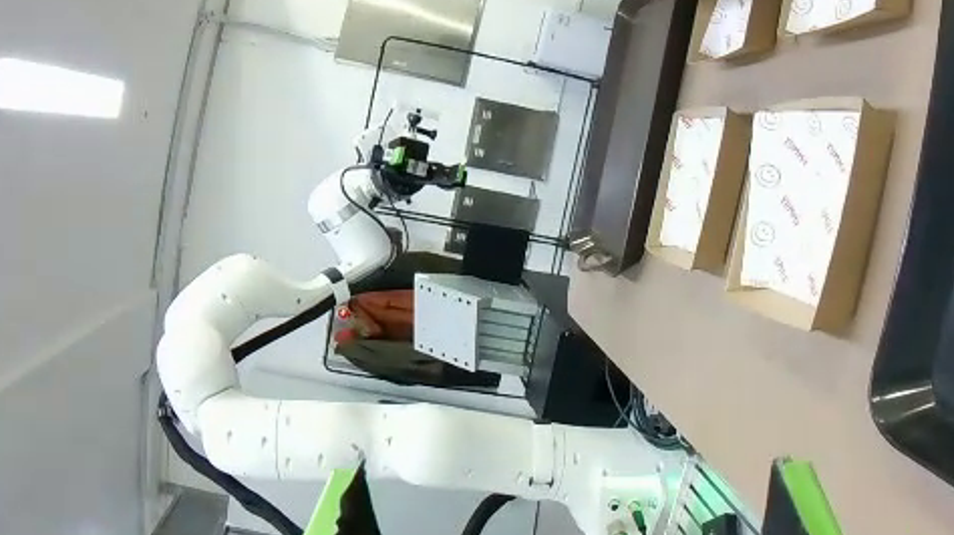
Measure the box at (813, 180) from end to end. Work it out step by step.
True size: about 15.1 cm
Opposite edges: (787, 322), (829, 98)
Size in the image = sqrt((829 - 787)^2 + (322 - 98)^2) = 228 px
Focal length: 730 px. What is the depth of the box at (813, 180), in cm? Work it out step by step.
Depth = focal length * true size / size in the image = 730 * 15.1 / 228 = 48.3 cm
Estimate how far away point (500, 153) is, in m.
4.640
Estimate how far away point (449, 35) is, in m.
4.449
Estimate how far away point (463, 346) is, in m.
2.074
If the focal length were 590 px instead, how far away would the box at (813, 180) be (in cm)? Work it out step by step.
Depth = focal length * true size / size in the image = 590 * 15.1 / 228 = 39.1 cm
